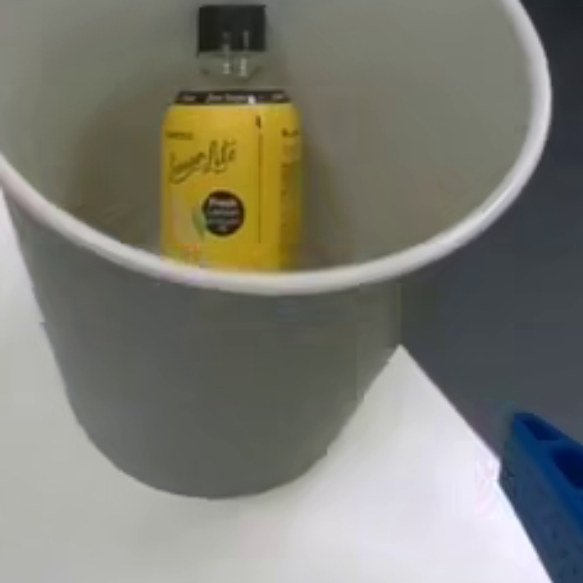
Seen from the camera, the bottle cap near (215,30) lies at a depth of 42.8 centimetres.
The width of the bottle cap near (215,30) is 2.9 centimetres.
